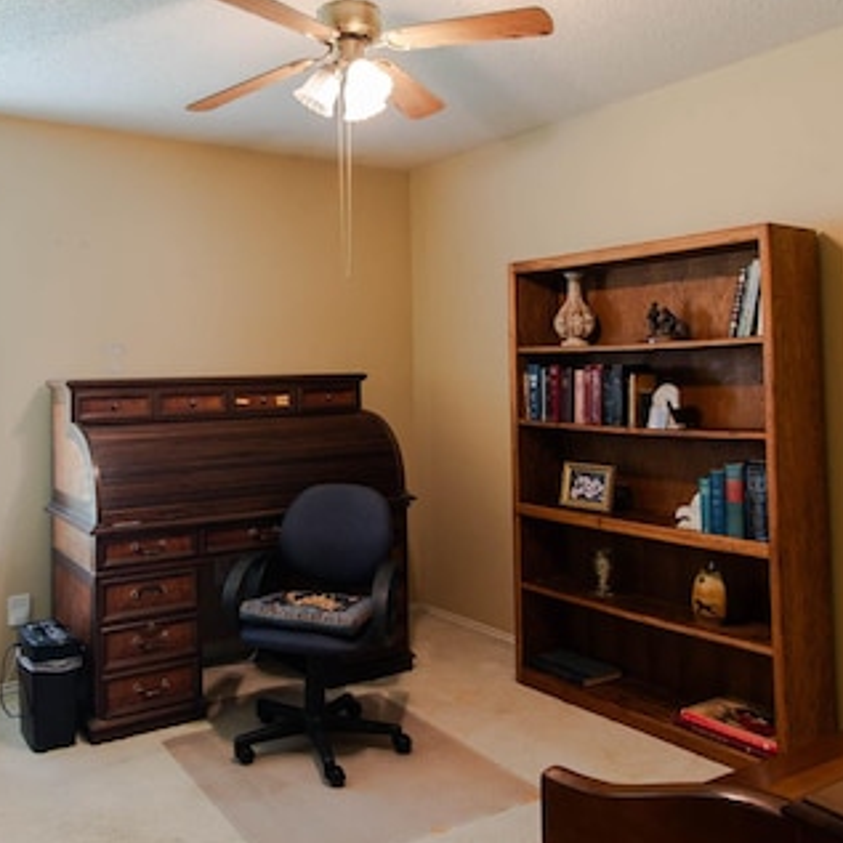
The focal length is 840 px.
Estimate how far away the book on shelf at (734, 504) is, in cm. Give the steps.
Endpoints: (734, 462), (735, 537)
Physical span ≈ 26.3 cm
Apparent span = √((735 − 734)² + (537 − 462)²) = 75 px
Distance from the camera = focal length × physical span / apparent span = 840 × 26.3 / 75 = 294.6 cm
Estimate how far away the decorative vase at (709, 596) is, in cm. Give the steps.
Endpoints: (711, 561), (711, 623)
Physical span ≈ 22.6 cm
Apparent span = 623 − 561 = 62 px
Distance from the camera = focal length × physical span / apparent span = 840 × 22.6 / 62 = 306.2 cm
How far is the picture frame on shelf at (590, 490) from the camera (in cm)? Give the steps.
Endpoints: (560, 486), (615, 486)
Physical span ≈ 23.1 cm
Apparent span = 615 − 560 = 55 px
Distance from the camera = focal length × physical span / apparent span = 840 × 23.1 / 55 = 352.8 cm
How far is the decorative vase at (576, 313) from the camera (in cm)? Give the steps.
Endpoints: (565, 272), (591, 345)
Physical span ≈ 32.8 cm
Apparent span = √((591 − 565)² + (345 − 272)²) = 77 px
Distance from the camera = focal length × physical span / apparent span = 840 × 32.8 / 77 = 357.8 cm
